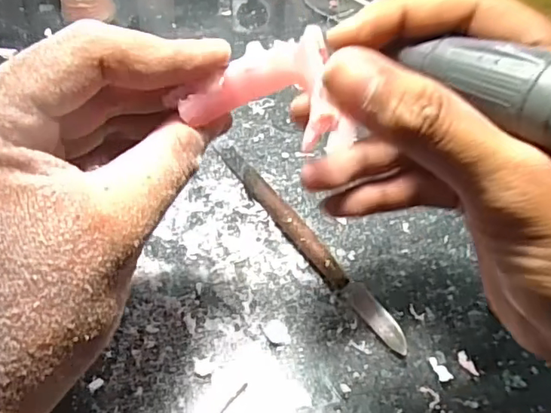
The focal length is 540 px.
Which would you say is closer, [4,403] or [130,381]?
[4,403]

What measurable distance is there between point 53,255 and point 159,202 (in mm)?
35

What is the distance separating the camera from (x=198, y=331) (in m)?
0.248

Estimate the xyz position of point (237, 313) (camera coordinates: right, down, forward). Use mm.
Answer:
(-18, 51, 256)

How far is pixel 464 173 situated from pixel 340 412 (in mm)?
121

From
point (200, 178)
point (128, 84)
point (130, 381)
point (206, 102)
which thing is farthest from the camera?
point (200, 178)

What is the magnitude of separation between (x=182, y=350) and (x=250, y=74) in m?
0.128

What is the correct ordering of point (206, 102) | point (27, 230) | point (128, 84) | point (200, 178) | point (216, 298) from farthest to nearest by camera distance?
point (200, 178) > point (216, 298) > point (206, 102) > point (128, 84) > point (27, 230)

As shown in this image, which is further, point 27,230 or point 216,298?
point 216,298

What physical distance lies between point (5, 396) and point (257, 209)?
17.6cm

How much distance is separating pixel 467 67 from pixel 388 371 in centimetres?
13.5

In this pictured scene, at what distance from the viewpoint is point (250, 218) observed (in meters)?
0.297

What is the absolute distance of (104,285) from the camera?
0.151 meters

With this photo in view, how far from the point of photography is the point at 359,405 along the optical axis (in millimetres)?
231

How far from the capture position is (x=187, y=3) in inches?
18.13

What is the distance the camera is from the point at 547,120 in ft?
0.507

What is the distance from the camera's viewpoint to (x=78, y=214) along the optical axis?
0.147m

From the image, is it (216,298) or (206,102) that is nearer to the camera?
(206,102)

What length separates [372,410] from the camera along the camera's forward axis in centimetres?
22.9

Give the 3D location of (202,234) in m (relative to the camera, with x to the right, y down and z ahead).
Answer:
(-0.039, 0.015, 0.288)

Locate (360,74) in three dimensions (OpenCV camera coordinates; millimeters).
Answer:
(25, -39, 160)

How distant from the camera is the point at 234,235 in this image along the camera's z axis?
0.288 meters

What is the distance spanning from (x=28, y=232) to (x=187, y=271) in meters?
0.134
